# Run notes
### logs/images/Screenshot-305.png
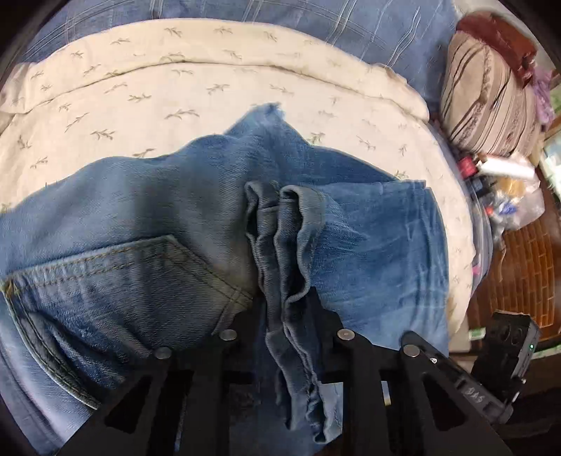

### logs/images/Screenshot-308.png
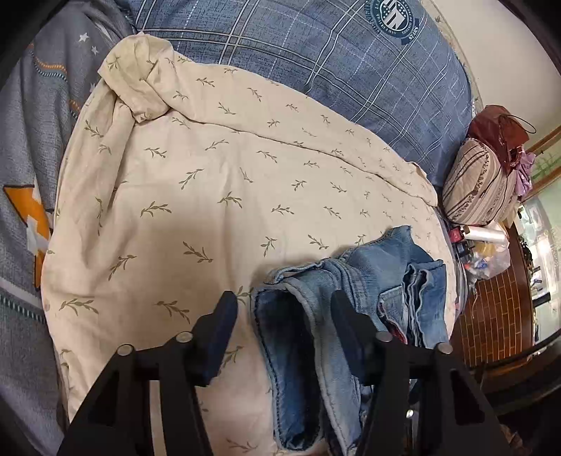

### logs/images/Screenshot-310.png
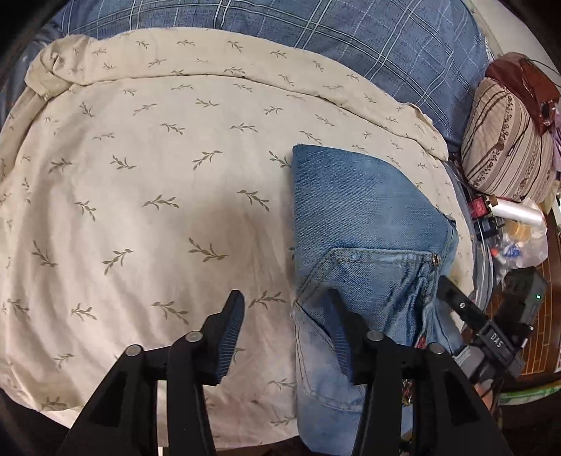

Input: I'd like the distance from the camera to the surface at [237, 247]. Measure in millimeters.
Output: Approx. 158 millimeters
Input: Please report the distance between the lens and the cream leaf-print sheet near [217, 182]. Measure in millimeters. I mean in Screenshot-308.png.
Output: Approx. 201 millimeters
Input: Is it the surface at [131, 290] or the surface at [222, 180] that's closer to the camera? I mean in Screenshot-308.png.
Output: The surface at [131, 290]
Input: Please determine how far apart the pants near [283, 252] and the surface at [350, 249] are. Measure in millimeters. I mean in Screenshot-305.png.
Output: Approx. 49 millimeters
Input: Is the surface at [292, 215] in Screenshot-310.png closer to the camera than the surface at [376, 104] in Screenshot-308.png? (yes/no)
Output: Yes
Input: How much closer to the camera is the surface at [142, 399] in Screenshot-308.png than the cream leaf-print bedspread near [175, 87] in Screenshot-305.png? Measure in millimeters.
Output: 88 millimeters
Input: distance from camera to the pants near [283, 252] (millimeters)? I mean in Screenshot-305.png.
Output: Approx. 107 millimeters
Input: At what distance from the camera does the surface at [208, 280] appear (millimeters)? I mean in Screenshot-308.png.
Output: Approx. 163 millimeters
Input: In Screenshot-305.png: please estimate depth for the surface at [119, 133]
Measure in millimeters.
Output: Approx. 108 millimeters
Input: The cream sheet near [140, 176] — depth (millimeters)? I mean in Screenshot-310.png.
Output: Approx. 144 millimeters
